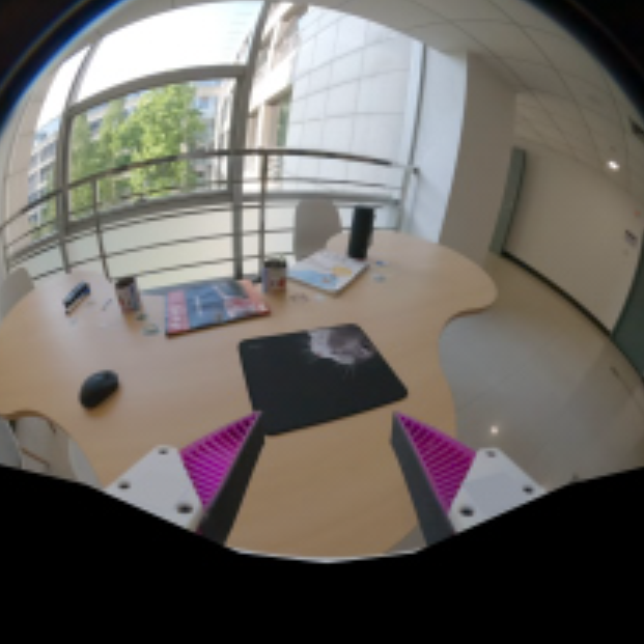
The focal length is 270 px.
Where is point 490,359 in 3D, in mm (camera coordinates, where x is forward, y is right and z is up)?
(1849, 1328, -303)

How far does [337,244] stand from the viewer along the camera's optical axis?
116.3cm

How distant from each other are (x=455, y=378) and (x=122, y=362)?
1831 millimetres

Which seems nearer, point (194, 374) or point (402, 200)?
point (194, 374)

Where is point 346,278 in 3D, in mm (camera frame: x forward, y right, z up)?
(875, 81, 141)

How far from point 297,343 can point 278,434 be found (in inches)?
9.14

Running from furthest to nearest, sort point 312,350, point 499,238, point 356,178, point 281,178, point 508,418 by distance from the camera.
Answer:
point 499,238
point 356,178
point 281,178
point 508,418
point 312,350

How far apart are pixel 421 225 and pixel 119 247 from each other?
2.538m

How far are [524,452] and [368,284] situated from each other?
4.696 ft

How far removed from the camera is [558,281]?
10.858 feet

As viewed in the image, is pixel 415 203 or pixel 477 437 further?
pixel 415 203

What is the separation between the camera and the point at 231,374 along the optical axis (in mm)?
510

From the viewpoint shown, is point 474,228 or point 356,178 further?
point 474,228

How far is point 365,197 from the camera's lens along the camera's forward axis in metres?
2.266

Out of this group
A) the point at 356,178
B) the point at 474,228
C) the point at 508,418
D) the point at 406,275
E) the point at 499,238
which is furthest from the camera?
the point at 499,238

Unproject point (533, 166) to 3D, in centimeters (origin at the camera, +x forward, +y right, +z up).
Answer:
(310.1, 384.4, 281.4)

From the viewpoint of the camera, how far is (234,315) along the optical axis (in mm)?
658

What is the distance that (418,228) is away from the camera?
2.305 m

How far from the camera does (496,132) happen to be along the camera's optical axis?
1678 mm

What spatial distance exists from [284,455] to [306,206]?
1.550 meters

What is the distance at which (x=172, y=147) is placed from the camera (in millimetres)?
1371

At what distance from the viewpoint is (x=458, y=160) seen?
1.721m

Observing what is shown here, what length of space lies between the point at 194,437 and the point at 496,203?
3.063 metres
